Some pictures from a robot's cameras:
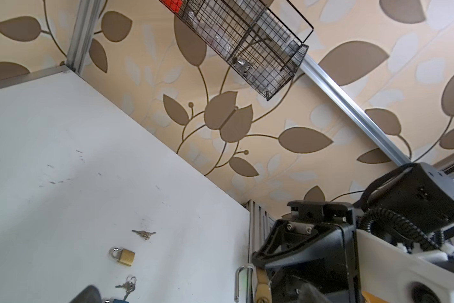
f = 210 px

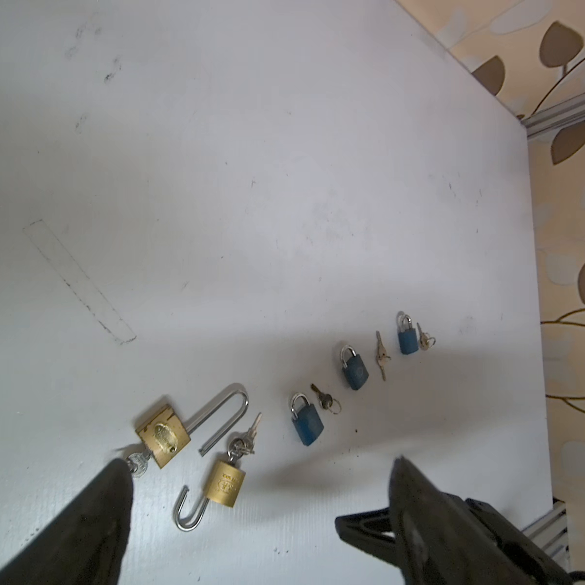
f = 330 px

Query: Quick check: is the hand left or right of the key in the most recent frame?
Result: Left
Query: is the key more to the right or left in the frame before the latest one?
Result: Left
